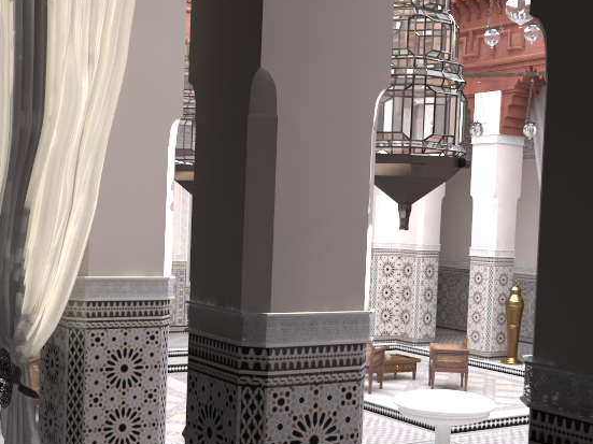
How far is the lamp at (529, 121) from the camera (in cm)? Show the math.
Edges: (530, 69), (530, 139)
Actual size ~ 38.4 cm
Size in pixels = 139 - 69 = 70 px
Focal length ~ 950 px
Depth = focal length * actual size / size in pixels = 950 * 38.4 / 70 = 521.1 cm
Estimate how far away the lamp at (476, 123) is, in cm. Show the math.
Edges: (477, 76), (481, 136)
Actual size ~ 33.9 cm
Size in pixels = sqrt((481 - 477)**2 + (136 - 76)**2) = 60 px
Depth = focal length * actual size / size in pixels = 950 * 33.9 / 60 = 536.8 cm
